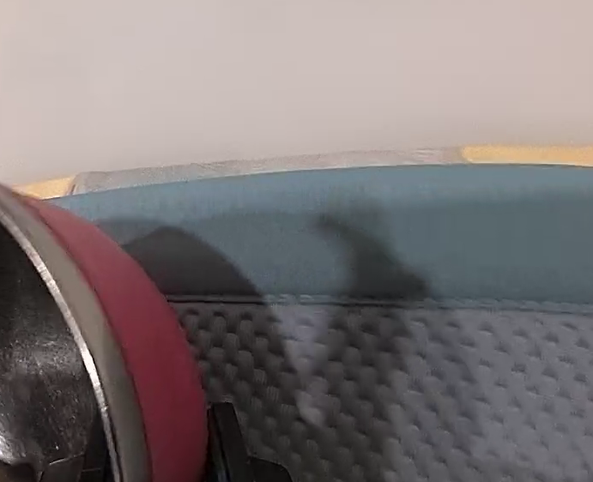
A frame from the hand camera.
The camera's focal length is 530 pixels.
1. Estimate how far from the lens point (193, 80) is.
15.7 cm.
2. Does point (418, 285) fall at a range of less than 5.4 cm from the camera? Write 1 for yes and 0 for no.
0
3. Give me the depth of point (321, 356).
11.8 cm.
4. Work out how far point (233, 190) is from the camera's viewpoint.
13.3 cm.
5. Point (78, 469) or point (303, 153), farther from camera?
Point (303, 153).
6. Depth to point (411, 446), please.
10.7 cm.
